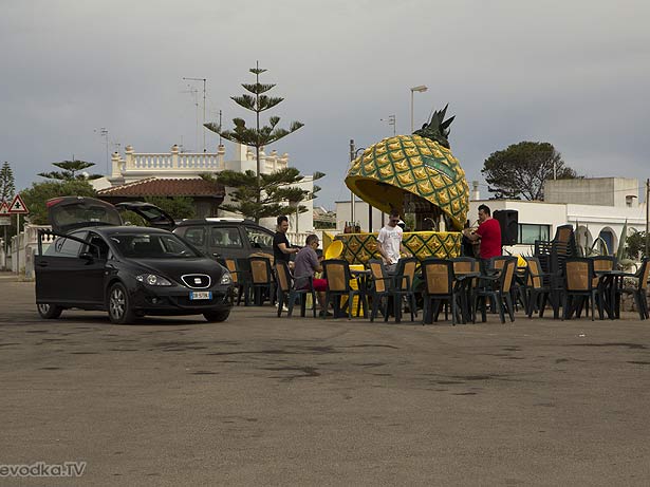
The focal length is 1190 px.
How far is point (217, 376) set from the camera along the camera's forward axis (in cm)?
1071

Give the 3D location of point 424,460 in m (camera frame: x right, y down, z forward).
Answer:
(0.55, 1.21, 6.62)

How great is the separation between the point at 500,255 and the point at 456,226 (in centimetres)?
356

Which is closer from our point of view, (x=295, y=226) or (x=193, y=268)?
(x=193, y=268)

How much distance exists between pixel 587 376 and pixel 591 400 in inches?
64.6

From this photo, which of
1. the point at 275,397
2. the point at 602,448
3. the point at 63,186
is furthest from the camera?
the point at 63,186

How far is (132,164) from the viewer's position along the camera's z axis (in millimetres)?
70025

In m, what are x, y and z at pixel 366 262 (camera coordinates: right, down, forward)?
(0.75, 0.34, 21.48)

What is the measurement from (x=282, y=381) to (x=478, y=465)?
3.97 m

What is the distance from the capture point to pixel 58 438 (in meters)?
7.31

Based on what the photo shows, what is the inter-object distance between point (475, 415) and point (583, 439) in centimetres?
112

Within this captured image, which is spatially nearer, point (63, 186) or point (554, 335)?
point (554, 335)

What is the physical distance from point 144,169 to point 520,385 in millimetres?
60816

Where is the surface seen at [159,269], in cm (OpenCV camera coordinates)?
(-249, 40, 1780)

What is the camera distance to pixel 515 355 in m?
12.7

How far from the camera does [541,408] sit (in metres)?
8.63

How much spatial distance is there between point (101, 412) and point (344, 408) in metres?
1.74

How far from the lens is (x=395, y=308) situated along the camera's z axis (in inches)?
737

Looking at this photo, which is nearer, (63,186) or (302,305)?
(302,305)

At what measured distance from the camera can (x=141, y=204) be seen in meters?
28.6

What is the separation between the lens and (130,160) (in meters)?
69.8

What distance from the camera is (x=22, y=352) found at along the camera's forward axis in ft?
43.5

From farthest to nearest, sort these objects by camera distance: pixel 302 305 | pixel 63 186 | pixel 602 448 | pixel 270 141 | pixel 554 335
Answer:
pixel 63 186
pixel 270 141
pixel 302 305
pixel 554 335
pixel 602 448
